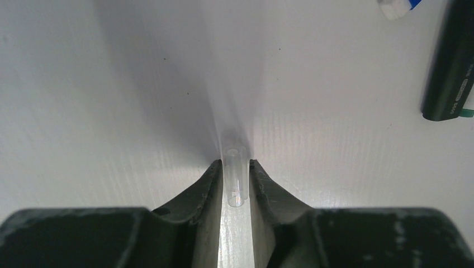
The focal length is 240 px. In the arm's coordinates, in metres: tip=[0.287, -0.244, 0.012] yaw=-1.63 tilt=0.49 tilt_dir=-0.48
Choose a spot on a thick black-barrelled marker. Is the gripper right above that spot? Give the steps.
Thick black-barrelled marker: at (451, 75)
Going straight down, the gripper lands at: (234, 160)
Error right in the picture ≈ 0.131 m
Error up in the picture ≈ 0.049 m
Picture right, in the arm's axes = (cos(yaw), sin(yaw)) = (cos(-1.63), sin(-1.63)) = (-0.059, -0.998)
Picture up, in the arm's axes = (-sin(yaw), cos(yaw)) = (0.998, -0.059)
Move = error right × picture right + error up × picture up = 0.131 × (-0.059, -0.998) + 0.049 × (0.998, -0.059) = (0.041, -0.134) m
New position = tip + move = (0.287, -0.244) + (0.041, -0.134) = (0.328, -0.378) m
Length of the move = √(0.041² + (-0.134)²) = 0.140 m
Lined up (within 0.02 m)? 0.140 ≥ 0.02, so no
